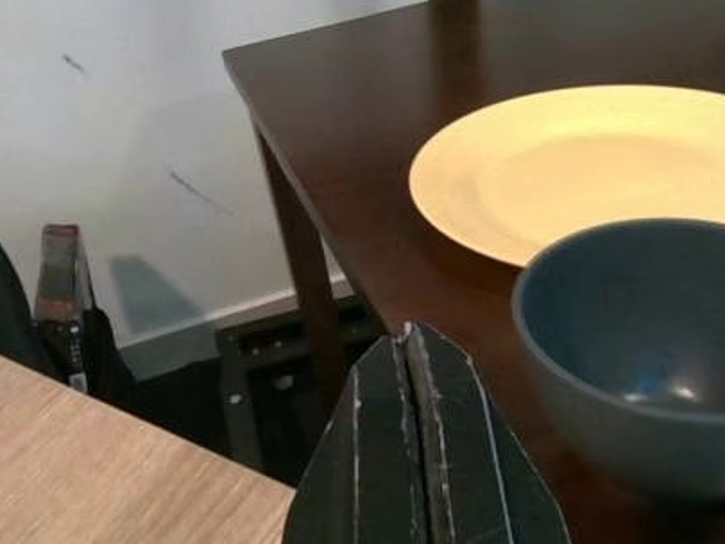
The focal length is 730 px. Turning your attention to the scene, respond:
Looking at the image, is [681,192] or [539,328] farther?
[681,192]

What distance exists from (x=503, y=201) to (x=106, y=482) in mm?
247

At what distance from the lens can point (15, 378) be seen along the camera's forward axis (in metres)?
0.306

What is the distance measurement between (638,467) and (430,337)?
0.142 metres

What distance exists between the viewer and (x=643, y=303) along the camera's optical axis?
26.3 centimetres

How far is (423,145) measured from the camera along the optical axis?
18.61 inches

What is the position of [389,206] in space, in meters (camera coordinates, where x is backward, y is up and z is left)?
(-0.413, 0.037, -0.015)

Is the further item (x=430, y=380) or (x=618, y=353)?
(x=618, y=353)

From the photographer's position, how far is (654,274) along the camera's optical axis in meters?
0.260

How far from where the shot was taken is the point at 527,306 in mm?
238

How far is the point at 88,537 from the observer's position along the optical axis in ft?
0.764

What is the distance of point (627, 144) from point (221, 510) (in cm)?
32.1

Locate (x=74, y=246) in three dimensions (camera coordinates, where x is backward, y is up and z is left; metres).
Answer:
(-0.991, 0.036, 0.396)

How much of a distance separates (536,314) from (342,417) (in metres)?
0.167

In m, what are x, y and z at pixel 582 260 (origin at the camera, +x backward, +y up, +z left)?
(-0.257, 0.004, -0.077)

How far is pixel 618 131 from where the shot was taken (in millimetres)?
443

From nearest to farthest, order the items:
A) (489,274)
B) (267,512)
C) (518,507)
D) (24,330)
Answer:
1. (518,507)
2. (267,512)
3. (489,274)
4. (24,330)

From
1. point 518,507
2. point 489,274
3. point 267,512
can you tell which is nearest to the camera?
point 518,507

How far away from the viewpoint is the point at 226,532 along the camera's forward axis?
0.743 feet

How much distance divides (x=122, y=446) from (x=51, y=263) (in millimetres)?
758

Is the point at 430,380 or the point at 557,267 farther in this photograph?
the point at 557,267

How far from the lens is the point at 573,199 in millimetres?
391

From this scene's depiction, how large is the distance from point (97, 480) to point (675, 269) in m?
0.215
